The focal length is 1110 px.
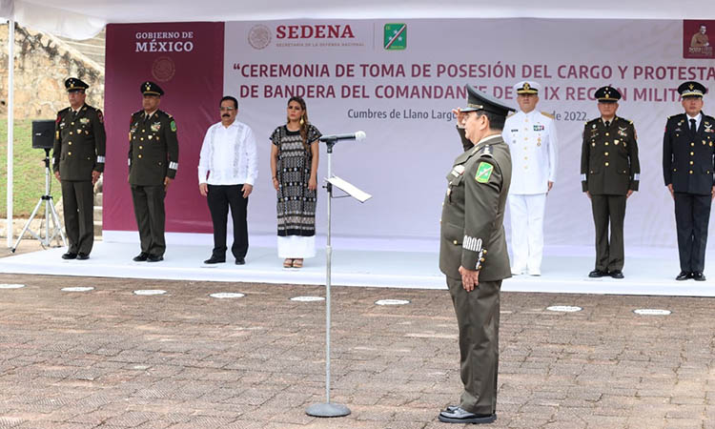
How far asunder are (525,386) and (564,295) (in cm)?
375

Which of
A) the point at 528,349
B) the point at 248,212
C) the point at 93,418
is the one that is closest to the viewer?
the point at 93,418

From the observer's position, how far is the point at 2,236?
1566 cm

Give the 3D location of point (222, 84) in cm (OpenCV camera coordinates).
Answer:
(-148, -143, 1220)

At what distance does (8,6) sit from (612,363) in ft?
22.9

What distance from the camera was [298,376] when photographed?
5.75m

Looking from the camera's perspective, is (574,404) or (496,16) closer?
(574,404)

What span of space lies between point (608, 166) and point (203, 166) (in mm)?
3721

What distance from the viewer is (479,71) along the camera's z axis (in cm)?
1159

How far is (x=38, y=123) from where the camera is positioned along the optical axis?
1259 centimetres

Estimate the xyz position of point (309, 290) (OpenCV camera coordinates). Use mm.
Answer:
(-403, 635, 9297)

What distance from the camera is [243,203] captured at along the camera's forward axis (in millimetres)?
10398

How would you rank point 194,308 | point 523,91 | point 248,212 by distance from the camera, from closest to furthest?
1. point 194,308
2. point 523,91
3. point 248,212

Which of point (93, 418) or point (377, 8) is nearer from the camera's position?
point (93, 418)

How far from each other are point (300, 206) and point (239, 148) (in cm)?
81

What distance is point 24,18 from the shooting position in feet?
35.5

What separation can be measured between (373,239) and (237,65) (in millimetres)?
2414

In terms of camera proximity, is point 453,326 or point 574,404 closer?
point 574,404

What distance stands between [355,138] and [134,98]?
8.19m

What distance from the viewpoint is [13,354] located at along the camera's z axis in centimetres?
624

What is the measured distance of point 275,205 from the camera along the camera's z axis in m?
12.2

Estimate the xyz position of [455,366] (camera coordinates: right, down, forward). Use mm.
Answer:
(533, 829, 6051)

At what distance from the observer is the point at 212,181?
34.3 feet
